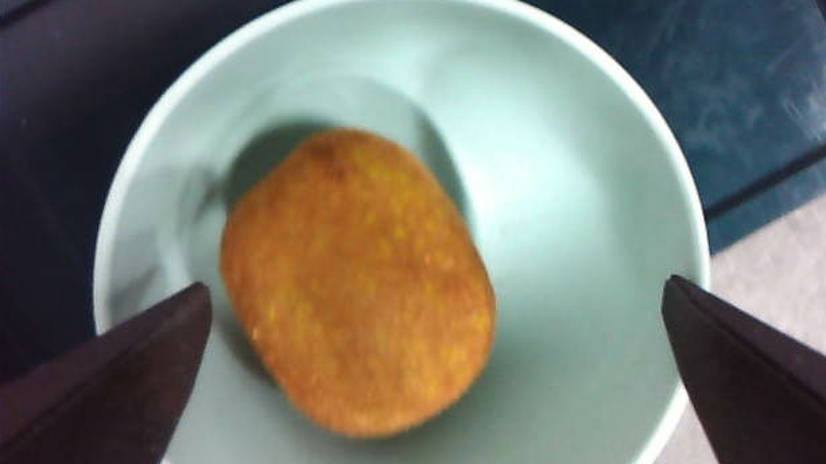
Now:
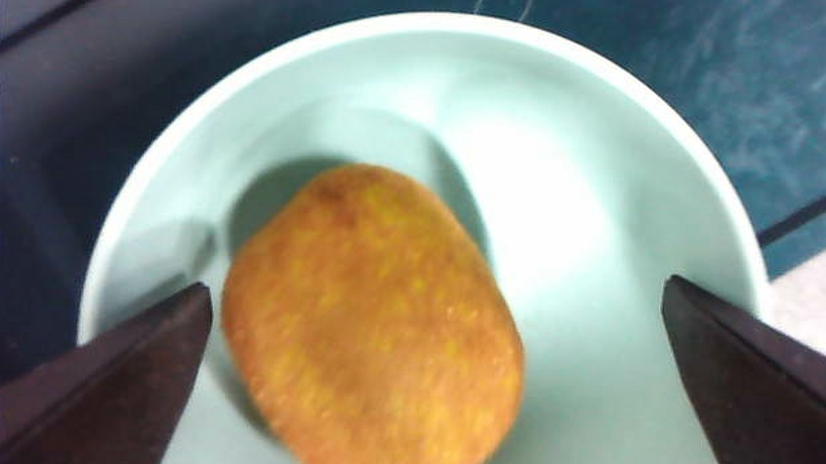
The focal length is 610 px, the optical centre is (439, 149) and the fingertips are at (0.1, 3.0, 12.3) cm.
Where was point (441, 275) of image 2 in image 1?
[421, 225]
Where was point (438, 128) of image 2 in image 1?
[422, 97]
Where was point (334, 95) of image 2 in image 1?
[326, 62]
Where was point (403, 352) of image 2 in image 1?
[386, 292]
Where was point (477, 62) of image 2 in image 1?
[460, 30]
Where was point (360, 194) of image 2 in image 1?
[348, 152]
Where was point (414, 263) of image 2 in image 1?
[397, 214]
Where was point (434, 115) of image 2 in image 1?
[419, 84]
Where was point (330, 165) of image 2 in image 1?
[322, 128]
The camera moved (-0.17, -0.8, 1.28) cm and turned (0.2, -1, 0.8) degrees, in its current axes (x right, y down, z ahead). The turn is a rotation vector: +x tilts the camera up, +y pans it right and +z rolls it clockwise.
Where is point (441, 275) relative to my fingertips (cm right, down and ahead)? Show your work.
In image 1: (421, 225)
Lens distortion: small
Corrected for the turn = (421, 225) rotated by (-0.2, 1, -0.8) degrees = (433, 227)
Shift in y = 227 - 275 = -48 px
Pixels from centre = 227 - 149 = 78 px
Depth = (focal length * move down - pixels from centre * move ahead) / shift = (610 * (-0.8) - 78 * 1.28) / (-48) = (-488 - 99.84) / (-48) = -587.84 / (-48) = 12.2 cm
Right of the camera = (x - centre x) * depth / focal length = (441 - 439) * 12.2 / 610 = 0.0 cm
Down from the camera = (y - centre y) * depth / focal length = (275 - 149) * 12.2 / 610 = 2.5 cm
Offset = (right, down, depth) - fingertips = (0.0, 2.5, 12.2) - (0.1, 3.0, 12.3) = (-0.1, -0.5, -0.1) cm
Between the fingers? yes
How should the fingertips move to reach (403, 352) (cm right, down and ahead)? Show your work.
In image 1: (386, 292)
Lens distortion: small
Corrected for the turn = (386, 292) rotated by (-0.2, 1, -0.8) degrees = (399, 295)
Shift in y = 295 - 352 = -57 px
Pixels from centre = 295 - 149 = 146 px
Depth = (focal length * move down - pixels from centre * move ahead) / shift = (610 * (-0.8) - 146 * 1.28) / (-57) = (-488 - 186.88) / (-57) = -674.88 / (-57) = 11.8 cm
Right of the camera = (x - centre x) * depth / focal length = (403 - 439) * 11.8 / 610 = -0.7 cm
Down from the camera = (y - centre y) * depth / focal length = (352 - 149) * 11.8 / 610 = 3.9 cm
Offset = (right, down, depth) - fingertips = (-0.7, 3.9, 11.8) - (0.1, 3.0, 12.3) = (-0.8, 0.9, -0.5) cm
Between the fingers? yes
